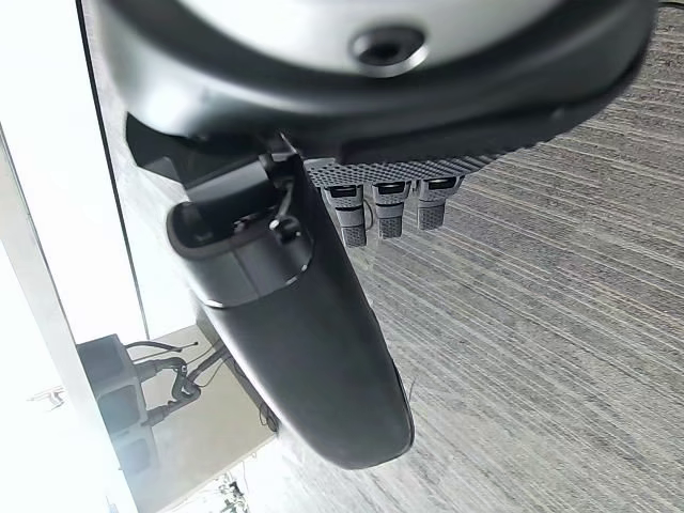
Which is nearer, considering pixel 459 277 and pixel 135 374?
pixel 459 277

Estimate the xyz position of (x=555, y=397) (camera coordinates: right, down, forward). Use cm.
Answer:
(40.9, 24.4, 61.1)

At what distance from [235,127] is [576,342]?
0.688 meters

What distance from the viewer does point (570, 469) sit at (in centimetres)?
62.2

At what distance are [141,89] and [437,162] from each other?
67mm

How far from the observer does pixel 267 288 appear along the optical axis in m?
0.067

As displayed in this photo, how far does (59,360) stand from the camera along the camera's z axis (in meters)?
0.798

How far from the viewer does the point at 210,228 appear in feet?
0.221

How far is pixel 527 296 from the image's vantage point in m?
0.603

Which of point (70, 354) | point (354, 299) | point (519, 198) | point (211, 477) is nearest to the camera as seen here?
point (354, 299)

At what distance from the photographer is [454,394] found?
2.505 feet

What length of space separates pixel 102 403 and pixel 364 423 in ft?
4.078

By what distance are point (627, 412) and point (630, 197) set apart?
14.13 inches

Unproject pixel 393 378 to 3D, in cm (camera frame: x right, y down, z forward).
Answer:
(1.5, 3.1, 9.0)

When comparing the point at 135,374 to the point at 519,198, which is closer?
the point at 519,198

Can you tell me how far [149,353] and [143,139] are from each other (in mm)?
1425

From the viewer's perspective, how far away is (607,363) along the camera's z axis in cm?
54.2

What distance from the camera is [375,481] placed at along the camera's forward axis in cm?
106.1

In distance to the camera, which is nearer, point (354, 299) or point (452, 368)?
point (354, 299)

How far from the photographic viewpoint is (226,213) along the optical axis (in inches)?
2.63

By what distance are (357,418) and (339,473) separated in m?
1.344

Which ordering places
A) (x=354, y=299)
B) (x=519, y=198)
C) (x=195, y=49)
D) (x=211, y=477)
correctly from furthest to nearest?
1. (x=211, y=477)
2. (x=519, y=198)
3. (x=354, y=299)
4. (x=195, y=49)

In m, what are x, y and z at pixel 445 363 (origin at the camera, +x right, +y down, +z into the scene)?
(0.248, 0.225, 0.761)
